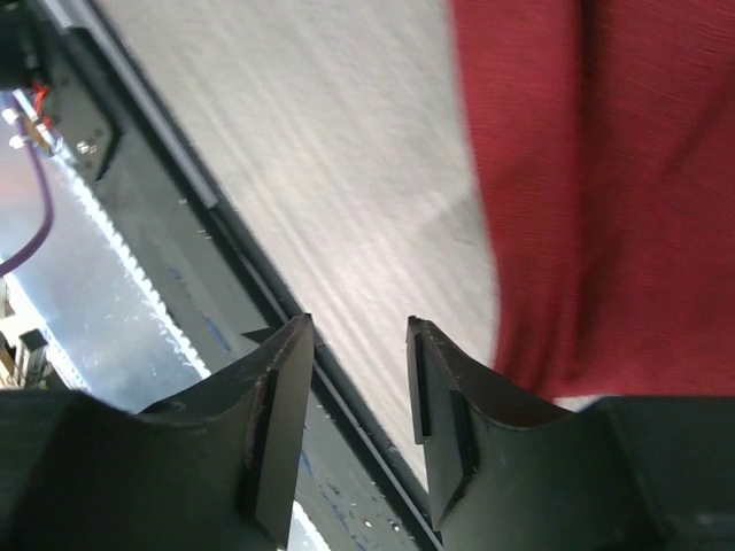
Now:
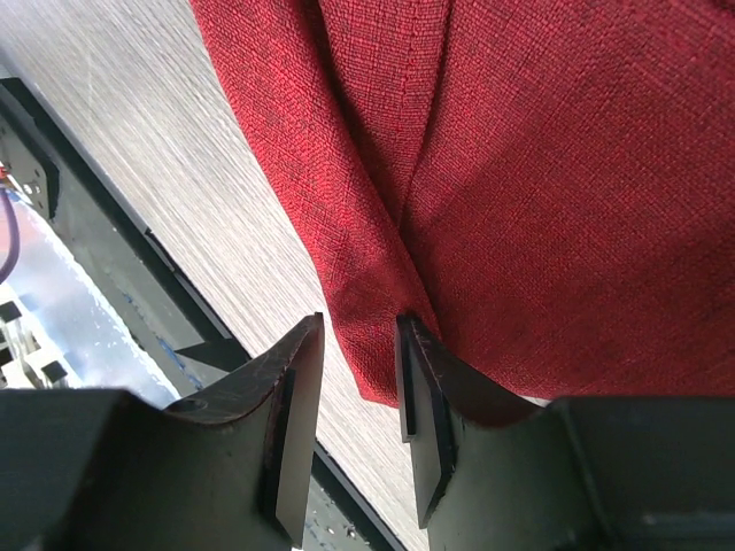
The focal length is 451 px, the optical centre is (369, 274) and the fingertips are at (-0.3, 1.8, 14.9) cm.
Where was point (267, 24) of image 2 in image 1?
[544, 35]
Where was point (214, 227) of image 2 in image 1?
[330, 215]
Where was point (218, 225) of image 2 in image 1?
[337, 213]
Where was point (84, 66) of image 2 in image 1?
[207, 30]
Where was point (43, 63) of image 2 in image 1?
[147, 20]
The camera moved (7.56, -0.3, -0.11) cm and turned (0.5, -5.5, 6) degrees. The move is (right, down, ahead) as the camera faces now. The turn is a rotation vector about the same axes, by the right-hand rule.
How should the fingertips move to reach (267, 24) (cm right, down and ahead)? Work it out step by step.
In image 1: (544, 35)
Lens distortion: small
Corrected for the turn = (544, 35) rotated by (-0.5, 5.5, -6) degrees = (568, 11)
Parallax in x = 568 − 267 = 301 px
Pixels from centre = 568 − 369 = 199 px
Depth = (focal length × move right − pixels from centre × move ahead) / parallax = (451 × 7.56 − 199 × (-0.11)) / 301 = (3409.56 − (-21.89)) / 301 = 3431.45 / 301 = 11.4 cm
Right of the camera = (x − centre x) × depth / focal length = (267 − 369) × 11.4 / 451 = -2.6 cm
Down from the camera = (y − centre y) × depth / focal length = (24 − 274) × 11.4 / 451 = -6.3 cm
Offset = (right, down, depth) − fingertips = (-2.6, -6.3, 11.4) − (-0.3, 1.8, 14.9) = (-2.3, -8.1, -3.5) cm
Between the fingers? no
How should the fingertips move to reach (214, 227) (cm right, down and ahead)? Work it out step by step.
In image 1: (330, 215)
Lens distortion: small
Corrected for the turn = (330, 215) rotated by (-0.5, 5.5, -6) degrees = (368, 221)
Parallax in x = 368 − 214 = 154 px
Pixels from centre = 368 − 369 = -1 px
Depth = (focal length × move right − pixels from centre × move ahead) / parallax = (451 × 7.56 − (-1) × (-0.11)) / 154 = (3409.56 − 0.11) / 154 = 3409.45 / 154 = 22.1 cm
Right of the camera = (x − centre x) × depth / focal length = (214 − 369) × 22.1 / 451 = -7.6 cm
Down from the camera = (y − centre y) × depth / focal length = (227 − 274) × 22.1 / 451 = -2.3 cm
Offset = (right, down, depth) − fingertips = (-7.6, -2.3, 22.1) − (-0.3, 1.8, 14.9) = (-7.3, -4.1, 7.2) cm
Between the fingers? no
